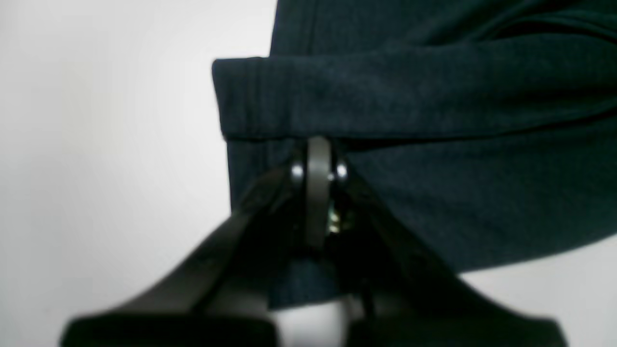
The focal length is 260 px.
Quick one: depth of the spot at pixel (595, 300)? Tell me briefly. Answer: 123 mm, roughly.
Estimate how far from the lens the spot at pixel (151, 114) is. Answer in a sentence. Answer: That's 128 mm.
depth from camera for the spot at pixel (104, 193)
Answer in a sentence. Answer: The depth is 125 mm.
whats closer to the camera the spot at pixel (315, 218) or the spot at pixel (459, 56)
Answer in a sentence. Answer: The spot at pixel (315, 218) is closer.
